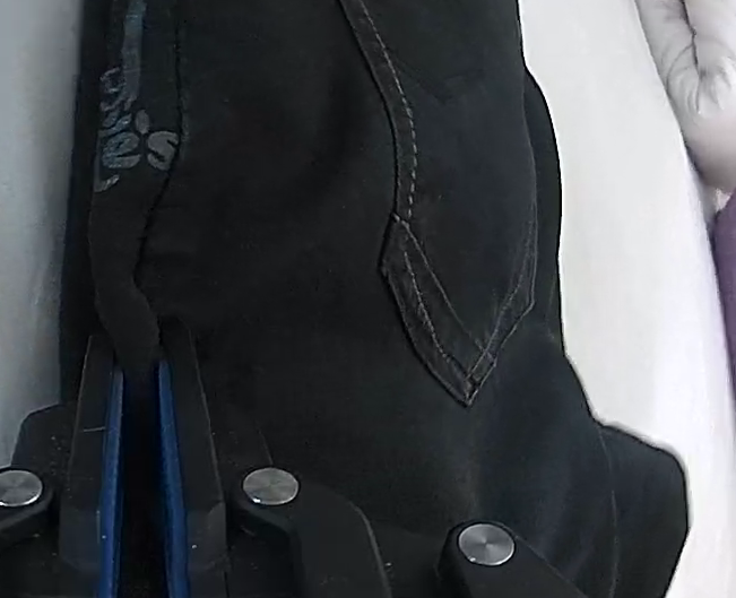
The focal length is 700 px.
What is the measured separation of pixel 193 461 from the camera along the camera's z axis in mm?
90

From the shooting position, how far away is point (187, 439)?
9.4 cm

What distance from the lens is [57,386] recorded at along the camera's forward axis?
118 millimetres

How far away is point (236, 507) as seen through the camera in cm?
8.4

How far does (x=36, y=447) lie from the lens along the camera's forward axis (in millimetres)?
89

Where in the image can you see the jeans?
[327,76]

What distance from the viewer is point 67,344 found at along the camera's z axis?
0.12 meters

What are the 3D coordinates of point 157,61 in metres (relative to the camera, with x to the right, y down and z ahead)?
(-0.040, -0.046, 0.127)

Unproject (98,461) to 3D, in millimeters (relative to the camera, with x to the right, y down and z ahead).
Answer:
(-34, 22, 86)

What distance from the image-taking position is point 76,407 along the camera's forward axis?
0.319ft

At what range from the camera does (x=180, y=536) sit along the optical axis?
0.260 ft
